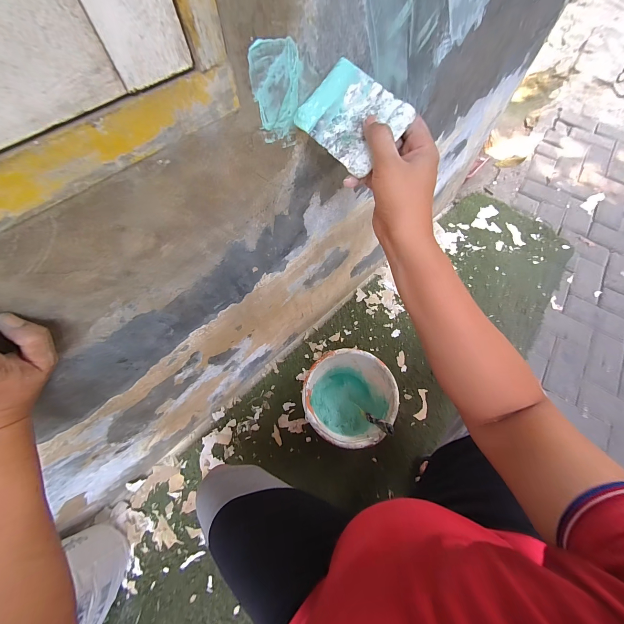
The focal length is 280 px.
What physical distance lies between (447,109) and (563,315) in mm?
902

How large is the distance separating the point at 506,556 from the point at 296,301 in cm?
57.6

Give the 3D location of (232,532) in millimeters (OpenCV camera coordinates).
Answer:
(-158, 435, 545)

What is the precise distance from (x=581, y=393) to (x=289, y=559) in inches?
41.01

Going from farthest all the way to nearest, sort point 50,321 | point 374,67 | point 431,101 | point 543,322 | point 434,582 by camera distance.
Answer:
point 543,322
point 431,101
point 374,67
point 50,321
point 434,582

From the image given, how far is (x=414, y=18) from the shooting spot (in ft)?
1.143

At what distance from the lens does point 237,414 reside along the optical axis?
866 mm

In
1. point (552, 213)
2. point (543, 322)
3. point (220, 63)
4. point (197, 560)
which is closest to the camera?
point (220, 63)

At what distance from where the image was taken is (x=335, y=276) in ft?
2.597

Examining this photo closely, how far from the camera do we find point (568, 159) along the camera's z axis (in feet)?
4.534

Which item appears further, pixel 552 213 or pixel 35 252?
pixel 552 213

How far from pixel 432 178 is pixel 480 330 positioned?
165mm

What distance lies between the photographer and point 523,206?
1265 mm

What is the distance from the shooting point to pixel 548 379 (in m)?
0.934

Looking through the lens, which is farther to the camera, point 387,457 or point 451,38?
point 387,457

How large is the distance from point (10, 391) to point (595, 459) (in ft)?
1.765

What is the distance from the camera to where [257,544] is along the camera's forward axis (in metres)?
0.515

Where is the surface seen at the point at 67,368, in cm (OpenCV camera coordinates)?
(-30.6, 7.0, 34.7)

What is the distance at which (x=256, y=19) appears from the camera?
23.2cm

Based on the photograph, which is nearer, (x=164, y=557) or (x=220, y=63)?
(x=220, y=63)

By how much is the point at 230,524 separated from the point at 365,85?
2.432 feet

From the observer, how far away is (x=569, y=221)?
1.222 m

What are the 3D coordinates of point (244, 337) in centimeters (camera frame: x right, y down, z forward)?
(-15.8, 6.0, 64.4)
